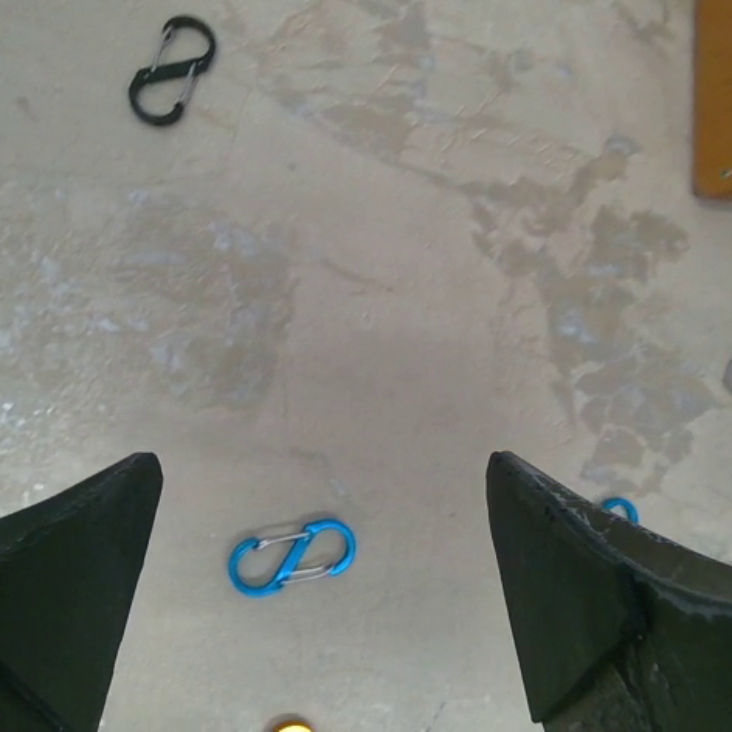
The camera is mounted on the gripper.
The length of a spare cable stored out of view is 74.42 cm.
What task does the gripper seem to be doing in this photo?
It seems to be lining up to pick up a small clip from the surface below.
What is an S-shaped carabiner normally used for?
It is used to clip small items such as keys or straps together.
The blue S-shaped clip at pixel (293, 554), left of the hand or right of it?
left
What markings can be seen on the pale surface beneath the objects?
Irregular, worn darker patches
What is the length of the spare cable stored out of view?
The spare cable is 74.42 cm long.
